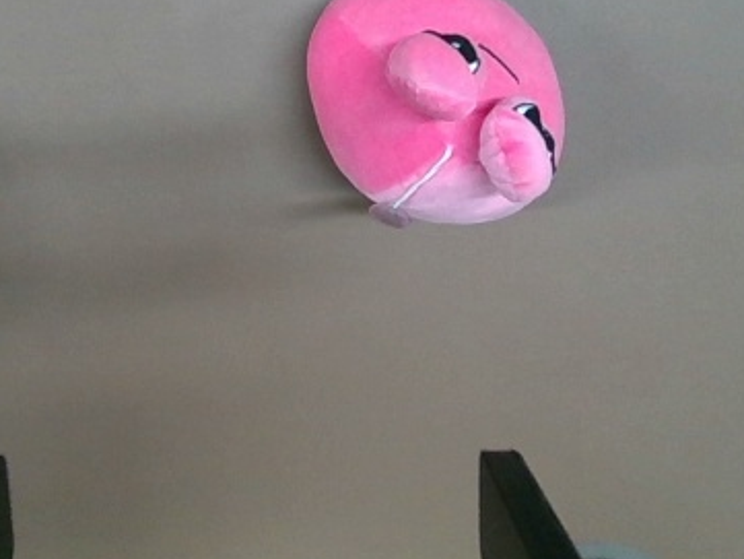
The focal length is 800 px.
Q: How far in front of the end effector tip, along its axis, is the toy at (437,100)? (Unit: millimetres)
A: 258
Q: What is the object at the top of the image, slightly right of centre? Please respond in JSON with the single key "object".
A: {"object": "plush toy"}
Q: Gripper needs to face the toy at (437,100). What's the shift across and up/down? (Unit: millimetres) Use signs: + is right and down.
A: [86, -70]
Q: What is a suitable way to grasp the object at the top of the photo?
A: Squeeze its soft body gently.
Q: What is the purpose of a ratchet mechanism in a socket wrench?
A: It allows the handle to swing back without turning the fastener in the reverse direction.
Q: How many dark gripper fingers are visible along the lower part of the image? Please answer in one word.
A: Two
